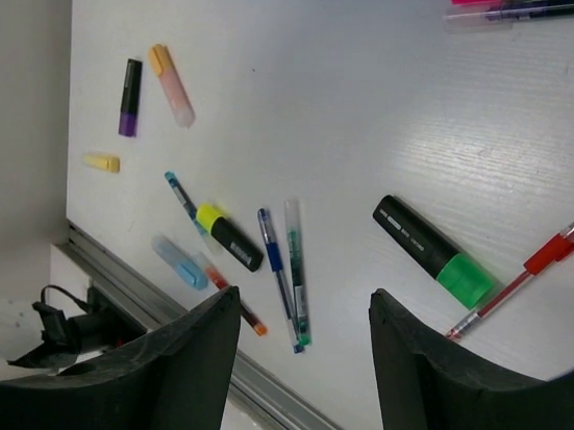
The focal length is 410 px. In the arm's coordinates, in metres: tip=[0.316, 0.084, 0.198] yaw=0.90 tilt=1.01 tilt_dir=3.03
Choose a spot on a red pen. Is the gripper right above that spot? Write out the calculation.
Red pen: pixel (539, 260)
Spot straight below the gripper: (478, 257)
Offset right in the picture ≈ 0.040 m
Offset up in the picture ≈ 0.001 m
Picture right, in the arm's axes = (cos(yaw), sin(yaw)) = (cos(0.90), sin(0.90)) = (0.622, 0.783)
Picture up, in the arm's axes = (-sin(yaw), cos(yaw)) = (-0.783, 0.622)
Move = offset right × picture right + offset up × picture up = 0.040 × (0.622, 0.783) + 0.001 × (-0.783, 0.622) = (0.024, 0.032) m
Goal = tip + move = (0.316, 0.084) + (0.024, 0.032) = (0.340, 0.116) m
Distance to move = √(0.024² + 0.032²) = 0.040 m
Lined up (within 0.02 m)? 0.040 ≥ 0.02, so no
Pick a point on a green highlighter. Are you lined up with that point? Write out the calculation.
Green highlighter: pixel (433, 253)
Spot straight below the gripper: (478, 257)
Offset right in the picture ≈ -0.027 m
Offset up in the picture ≈ 0.002 m
Picture right, in the arm's axes = (cos(yaw), sin(yaw)) = (cos(0.90), sin(0.90)) = (0.622, 0.783)
Picture up, in the arm's axes = (-sin(yaw), cos(yaw)) = (-0.783, 0.622)
Move = offset right × picture right + offset up × picture up = -0.027 × (0.622, 0.783) + 0.002 × (-0.783, 0.622) = (-0.018, -0.020) m
Goal = tip + move = (0.316, 0.084) + (-0.018, -0.020) = (0.298, 0.064) m
Distance to move = √((-0.018)² + (-0.020)²) = 0.027 m
Lined up (within 0.02 m)? 0.027 ≥ 0.02, so no
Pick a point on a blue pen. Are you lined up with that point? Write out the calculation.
Blue pen: pixel (275, 271)
Spot straight below the gripper: (478, 257)
Offset right in the picture ≈ -0.199 m
Offset up in the picture ≈ -0.028 m
Picture right, in the arm's axes = (cos(yaw), sin(yaw)) = (cos(0.90), sin(0.90)) = (0.622, 0.783)
Picture up, in the arm's axes = (-sin(yaw), cos(yaw)) = (-0.783, 0.622)
Move = offset right × picture right + offset up × picture up = -0.199 × (0.622, 0.783) + (-0.028) × (-0.783, 0.622) = (-0.102, -0.173) m
Goal = tip + move = (0.316, 0.084) + (-0.102, -0.173) = (0.214, -0.089) m
Distance to move = √((-0.102)² + (-0.173)²) = 0.201 m
Lined up (within 0.02 m)? 0.201 ≥ 0.02, so no
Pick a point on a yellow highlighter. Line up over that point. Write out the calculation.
Yellow highlighter: pixel (227, 234)
Spot straight below the gripper: (478, 257)
Offset right in the picture ≈ -0.265 m
Offset up in the picture ≈ 0.007 m
Picture right, in the arm's axes = (cos(yaw), sin(yaw)) = (cos(0.90), sin(0.90)) = (0.622, 0.783)
Picture up, in the arm's axes = (-sin(yaw), cos(yaw)) = (-0.783, 0.622)
Move = offset right × picture right + offset up × picture up = -0.265 × (0.622, 0.783) + 0.007 × (-0.783, 0.622) = (-0.170, -0.203) m
Goal = tip + move = (0.316, 0.084) + (-0.170, -0.203) = (0.146, -0.119) m
Distance to move = √((-0.170)² + (-0.203)²) = 0.265 m
Already lined up (within 0.02 m)? 0.265 ≥ 0.02, so no
